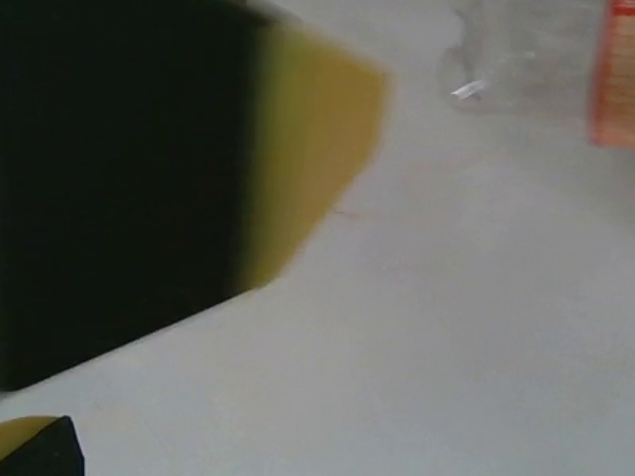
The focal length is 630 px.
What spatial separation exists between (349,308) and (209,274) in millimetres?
154

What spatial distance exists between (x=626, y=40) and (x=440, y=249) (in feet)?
0.300

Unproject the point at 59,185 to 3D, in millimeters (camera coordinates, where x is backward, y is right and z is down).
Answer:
(-65, -26, -5)

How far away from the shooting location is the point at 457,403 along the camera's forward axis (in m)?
0.197

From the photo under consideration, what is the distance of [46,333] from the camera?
0.073 meters

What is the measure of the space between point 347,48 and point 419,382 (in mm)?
144

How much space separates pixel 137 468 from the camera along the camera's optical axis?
26.4 centimetres

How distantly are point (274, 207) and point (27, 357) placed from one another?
0.109 ft

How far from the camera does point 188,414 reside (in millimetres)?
257

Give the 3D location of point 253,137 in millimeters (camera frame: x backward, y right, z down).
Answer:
(-72, -7, -11)

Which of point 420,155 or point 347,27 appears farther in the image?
point 347,27

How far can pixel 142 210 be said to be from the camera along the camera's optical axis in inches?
2.77

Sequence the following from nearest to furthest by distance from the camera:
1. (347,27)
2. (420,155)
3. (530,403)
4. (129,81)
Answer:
(129,81) → (530,403) → (420,155) → (347,27)

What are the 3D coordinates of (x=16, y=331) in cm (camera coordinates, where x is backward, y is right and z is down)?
(-7.1, -3.3, 1.0)

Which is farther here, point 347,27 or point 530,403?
point 347,27

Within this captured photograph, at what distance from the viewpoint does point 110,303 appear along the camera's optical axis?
75 millimetres

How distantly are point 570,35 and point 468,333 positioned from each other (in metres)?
0.108

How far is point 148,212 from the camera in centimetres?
7.1

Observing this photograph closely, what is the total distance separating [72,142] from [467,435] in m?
0.163

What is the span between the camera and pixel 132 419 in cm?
27.4

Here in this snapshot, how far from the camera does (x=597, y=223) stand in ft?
0.616

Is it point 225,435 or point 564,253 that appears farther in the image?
point 225,435

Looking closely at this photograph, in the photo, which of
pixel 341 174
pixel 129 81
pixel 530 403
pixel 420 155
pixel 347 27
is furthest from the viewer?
pixel 347 27
